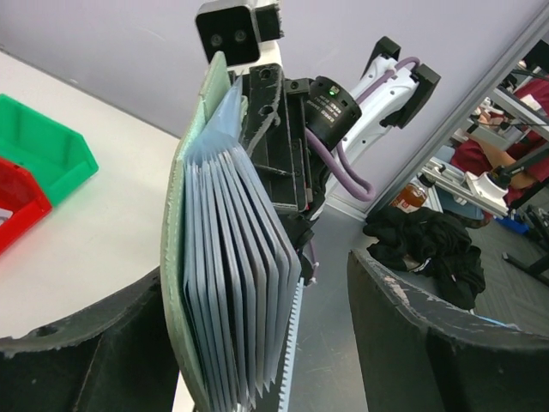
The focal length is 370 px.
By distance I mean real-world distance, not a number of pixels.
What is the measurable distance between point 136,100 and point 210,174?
0.899m

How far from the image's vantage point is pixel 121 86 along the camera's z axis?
0.890 metres

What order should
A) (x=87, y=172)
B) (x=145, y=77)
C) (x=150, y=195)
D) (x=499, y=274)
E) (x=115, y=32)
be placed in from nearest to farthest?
(x=87, y=172)
(x=150, y=195)
(x=115, y=32)
(x=145, y=77)
(x=499, y=274)

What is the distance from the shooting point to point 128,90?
0.896 meters

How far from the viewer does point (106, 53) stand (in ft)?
2.775

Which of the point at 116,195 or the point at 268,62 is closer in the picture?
the point at 268,62

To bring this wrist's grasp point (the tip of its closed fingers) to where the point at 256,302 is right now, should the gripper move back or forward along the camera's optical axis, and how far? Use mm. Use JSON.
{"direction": "back", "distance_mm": 58}

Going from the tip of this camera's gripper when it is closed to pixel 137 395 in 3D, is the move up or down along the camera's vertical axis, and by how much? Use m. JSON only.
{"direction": "down", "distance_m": 0.025}

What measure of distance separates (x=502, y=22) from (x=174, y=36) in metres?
0.654

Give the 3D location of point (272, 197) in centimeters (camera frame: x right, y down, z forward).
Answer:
(-0.1, -0.5, 23.8)

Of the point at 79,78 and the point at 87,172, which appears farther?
the point at 79,78

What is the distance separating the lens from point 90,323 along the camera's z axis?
0.077m

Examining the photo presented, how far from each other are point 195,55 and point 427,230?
2.254 ft

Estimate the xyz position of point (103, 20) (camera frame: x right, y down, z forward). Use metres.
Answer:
(-0.372, -0.404, 0.801)

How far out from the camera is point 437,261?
90.2 centimetres

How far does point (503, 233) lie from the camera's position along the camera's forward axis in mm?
3684

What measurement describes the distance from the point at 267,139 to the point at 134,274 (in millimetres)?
419

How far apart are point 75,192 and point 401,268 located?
2.302 ft

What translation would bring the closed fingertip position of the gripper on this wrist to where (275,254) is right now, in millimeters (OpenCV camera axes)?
(2, -7, -56)

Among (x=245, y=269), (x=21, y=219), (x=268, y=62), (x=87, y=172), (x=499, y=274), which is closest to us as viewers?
(x=245, y=269)

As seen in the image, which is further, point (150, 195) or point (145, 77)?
point (145, 77)

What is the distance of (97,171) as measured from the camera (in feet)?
2.237

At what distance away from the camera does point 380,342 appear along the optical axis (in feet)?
0.329

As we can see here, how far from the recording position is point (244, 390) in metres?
0.100

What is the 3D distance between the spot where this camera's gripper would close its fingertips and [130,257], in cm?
50.0

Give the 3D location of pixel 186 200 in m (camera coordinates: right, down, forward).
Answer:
(-0.024, -0.001, 0.101)

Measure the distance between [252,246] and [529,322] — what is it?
3.325 metres
